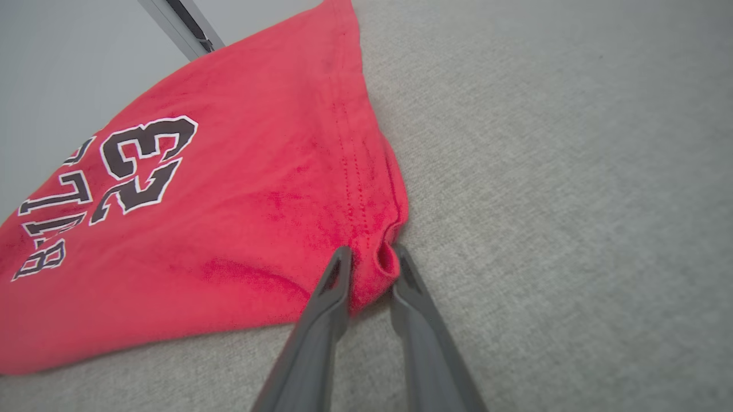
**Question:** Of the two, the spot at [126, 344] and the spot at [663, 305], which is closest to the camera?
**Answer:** The spot at [663, 305].

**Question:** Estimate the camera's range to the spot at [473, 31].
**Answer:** 160 millimetres.

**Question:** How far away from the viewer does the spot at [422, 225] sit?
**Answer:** 102 millimetres.

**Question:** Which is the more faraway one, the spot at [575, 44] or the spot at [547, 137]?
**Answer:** The spot at [575, 44].

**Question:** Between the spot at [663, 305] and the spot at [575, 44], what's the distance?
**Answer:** 117 millimetres.

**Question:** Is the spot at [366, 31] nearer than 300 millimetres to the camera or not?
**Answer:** Yes.

